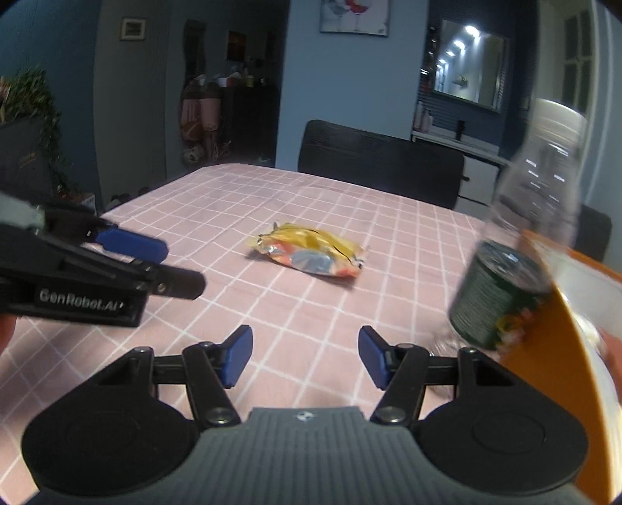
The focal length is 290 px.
Question: i need the depth for the spot at [423, 42]
Options: 135.2 centimeters | 55.5 centimeters | 86.7 centimeters
Answer: 135.2 centimeters

Question: distance from camera to the spot at [351, 158]?
Options: 68.8 centimeters | 32.5 centimeters | 145.7 centimeters
Answer: 68.8 centimeters

Question: Say the depth of the spot at [242, 95].
Options: 277.4 centimeters | 68.5 centimeters | 137.9 centimeters
Answer: 277.4 centimeters

Question: Find the depth of the spot at [189, 119].
Options: 2465.8 centimeters | 255.0 centimeters | 543.2 centimeters | 1157.4 centimeters
Answer: 255.0 centimeters

Question: Depth of the spot at [339, 394] from the viewer?
Options: 20.7 centimeters | 12.6 centimeters
Answer: 20.7 centimeters

